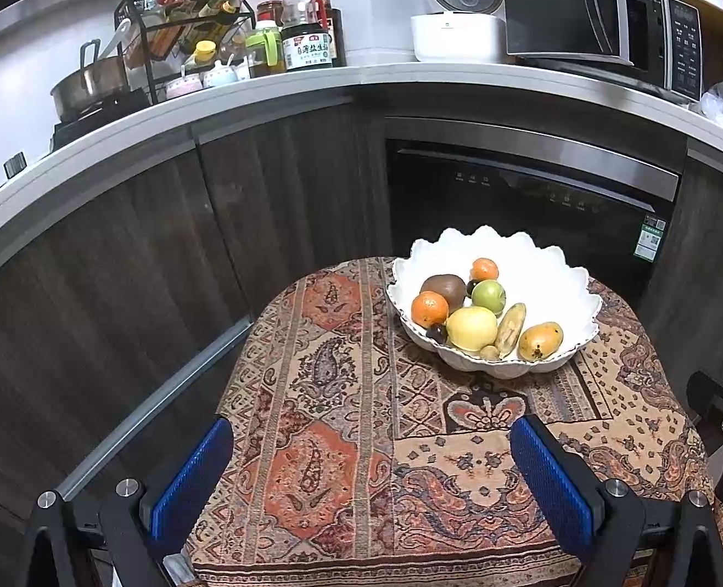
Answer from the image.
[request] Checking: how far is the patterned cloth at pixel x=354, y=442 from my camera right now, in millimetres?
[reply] Around 324 mm
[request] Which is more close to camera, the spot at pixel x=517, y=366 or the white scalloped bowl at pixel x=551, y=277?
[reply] The spot at pixel x=517, y=366
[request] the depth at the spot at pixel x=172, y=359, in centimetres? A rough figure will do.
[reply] Around 48 cm
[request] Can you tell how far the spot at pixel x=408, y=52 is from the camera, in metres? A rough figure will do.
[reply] Around 0.80 m
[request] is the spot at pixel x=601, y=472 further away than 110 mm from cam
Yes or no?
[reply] Yes
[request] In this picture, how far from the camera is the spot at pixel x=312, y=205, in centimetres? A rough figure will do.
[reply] Around 64 cm
